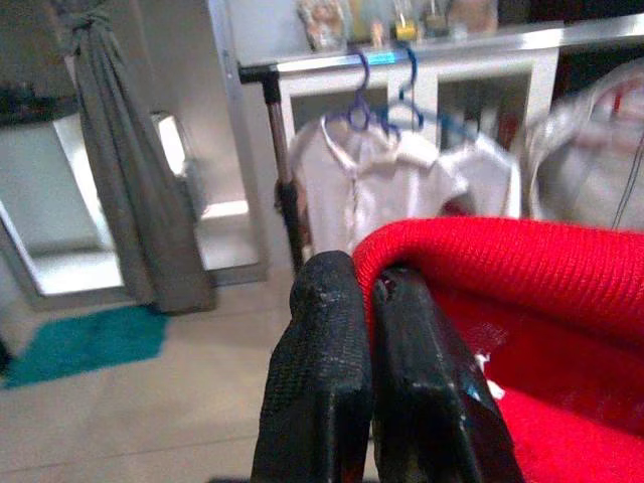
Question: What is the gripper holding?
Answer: A red cloth

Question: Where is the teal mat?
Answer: The teal mat is on the floor, near the bottom of the grey curtain.

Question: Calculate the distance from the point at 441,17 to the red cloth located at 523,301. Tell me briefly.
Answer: Roughly 49 inches.

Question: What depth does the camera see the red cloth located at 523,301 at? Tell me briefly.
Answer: That's 3 inches.

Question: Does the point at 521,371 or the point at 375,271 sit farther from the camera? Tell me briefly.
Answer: I'd go with the point at 521,371.

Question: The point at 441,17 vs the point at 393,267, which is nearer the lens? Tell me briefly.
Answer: Should be the point at 393,267.

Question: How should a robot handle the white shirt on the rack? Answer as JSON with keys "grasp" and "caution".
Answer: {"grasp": "lift it by its hanger", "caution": "avoid pulling on the fabric or snagging nearby hangers"}

